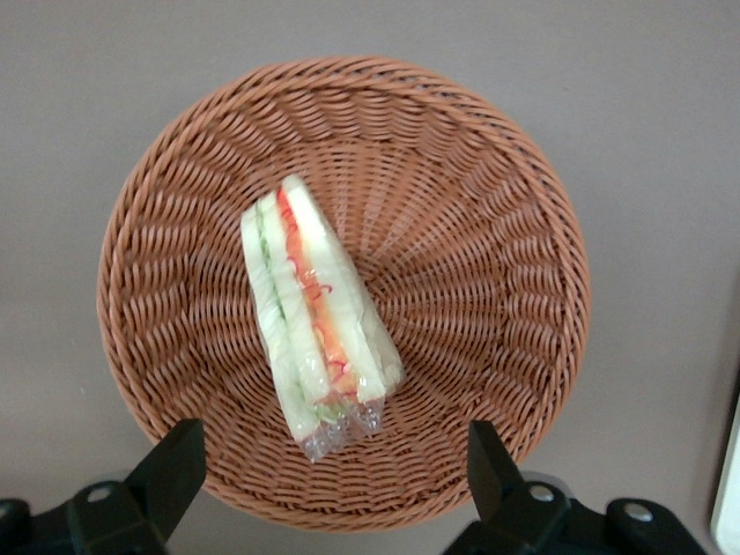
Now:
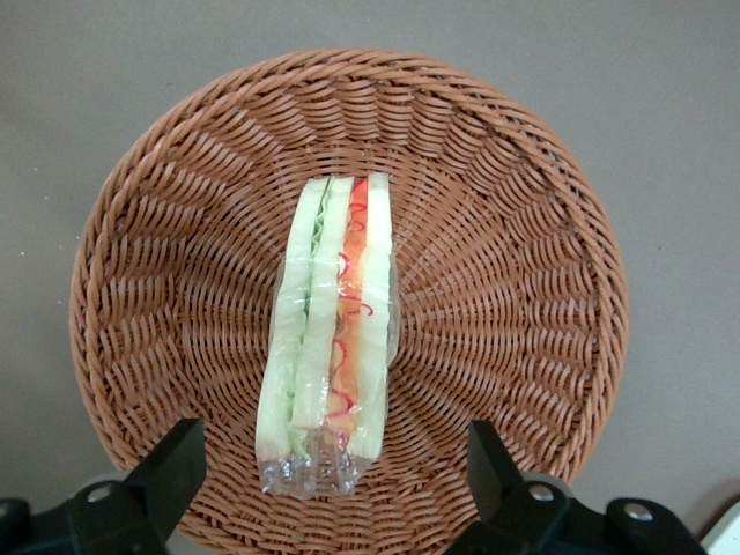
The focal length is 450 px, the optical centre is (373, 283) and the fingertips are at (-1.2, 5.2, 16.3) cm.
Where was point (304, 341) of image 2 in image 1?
[290, 337]
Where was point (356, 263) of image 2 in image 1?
[302, 256]
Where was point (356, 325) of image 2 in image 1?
[322, 306]
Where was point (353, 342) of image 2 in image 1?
[325, 320]
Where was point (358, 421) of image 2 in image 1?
[355, 376]
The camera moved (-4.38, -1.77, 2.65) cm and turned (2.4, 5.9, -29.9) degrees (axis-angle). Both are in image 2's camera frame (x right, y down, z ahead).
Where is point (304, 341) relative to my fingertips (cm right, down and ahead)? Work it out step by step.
Same point in image 1: (290, 337)
Lens distortion: small
With the camera's turn undone = (290, 337) rotated by (-2.4, -5.9, 29.9) degrees = (221, 295)
Parallax in x = 221 - 304 = -83 px
Pixels from centre = 221 - 373 = -152 px
Depth = (focal length × move right - pixels from centre × move ahead) / parallax = (450 × (-4.38) - (-152) × 2.65) / (-83) = (-1971 - (-402.8)) / (-83) = -1568.2 / (-83) = 18.9 cm
Right of the camera = (x - centre x) × depth / focal length = (304 - 373) × 18.9 / 450 = -2.9 cm
Down from the camera = (y - centre y) × depth / focal length = (341 - 283) × 18.9 / 450 = 2.4 cm
Offset = (right, down, depth) - fingertips = (-2.9, 2.4, 18.9) - (-1.2, 5.2, 16.3) = (-1.7, -2.8, 2.6) cm
Between the fingers? no
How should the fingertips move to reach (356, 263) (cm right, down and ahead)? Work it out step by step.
Same point in image 1: (302, 256)
Lens distortion: small
With the camera's turn undone = (302, 256) rotated by (-2.4, -5.9, 29.9) degrees = (275, 229)
Parallax in x = 275 - 356 = -81 px
Pixels from centre = 275 - 373 = -98 px
Depth = (focal length × move right - pixels from centre × move ahead) / parallax = (450 × (-4.38) - (-98) × 2.65) / (-81) = (-1971 - (-259.7)) / (-81) = -1711.3 / (-81) = 21.1 cm
Right of the camera = (x - centre x) × depth / focal length = (356 - 373) × 21.1 / 450 = -0.8 cm
Down from the camera = (y - centre y) × depth / focal length = (263 - 283) × 21.1 / 450 = -0.9 cm
Offset = (right, down, depth) - fingertips = (-0.8, -0.9, 21.1) - (-1.2, 5.2, 16.3) = (0.4, -6.1, 4.8) cm
Between the fingers? no
